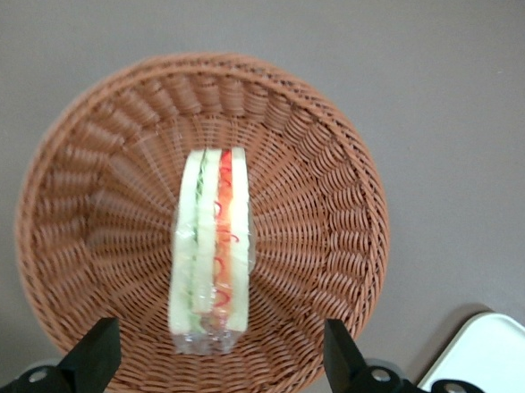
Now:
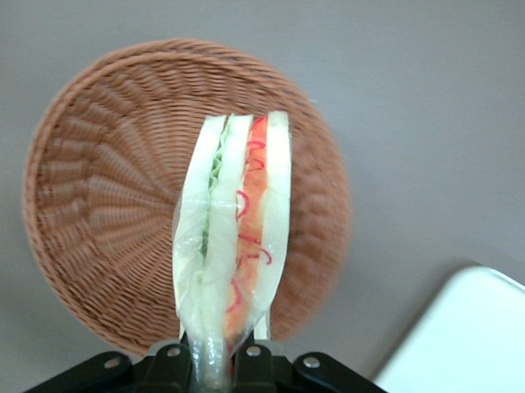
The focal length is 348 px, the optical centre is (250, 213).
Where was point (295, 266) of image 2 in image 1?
[320, 305]
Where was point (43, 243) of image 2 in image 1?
[35, 266]
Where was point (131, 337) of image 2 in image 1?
[132, 381]
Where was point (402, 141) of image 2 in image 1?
[428, 183]
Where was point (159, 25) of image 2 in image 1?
[194, 37]
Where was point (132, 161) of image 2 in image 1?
[149, 178]
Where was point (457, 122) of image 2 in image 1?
[479, 170]
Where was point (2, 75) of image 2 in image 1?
[0, 67]
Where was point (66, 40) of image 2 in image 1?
[85, 39]
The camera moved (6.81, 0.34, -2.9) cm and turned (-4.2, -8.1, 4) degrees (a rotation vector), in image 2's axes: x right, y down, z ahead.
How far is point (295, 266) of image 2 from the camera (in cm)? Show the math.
In image 1: (320, 305)
Lens distortion: small
With the camera's turn undone = (320, 305) rotated by (4.2, 8.1, -4) degrees = (377, 274)
Shift in x = 377 - 295 = 82 px
Pixels from centre = 377 - 250 = 127 px
Depth = (focal length · move right - pixels from centre · move ahead) / shift = (348 · 6.81 - 127 · (-2.9)) / 82 = (2369.88 - (-368.3)) / 82 = 2738.18 / 82 = 33.4 cm
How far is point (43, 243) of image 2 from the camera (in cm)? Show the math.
In image 1: (35, 266)
Lens distortion: small
With the camera's turn undone = (35, 266) rotated by (4.2, 8.1, -4) degrees = (102, 249)
Shift in x = 102 - 43 = 59 px
Pixels from centre = 102 - 250 = -148 px
Depth = (focal length · move right - pixels from centre · move ahead) / shift = (348 · 6.81 - (-148) · (-2.9)) / 59 = (2369.88 - 429.2) / 59 = 1940.68 / 59 = 32.9 cm
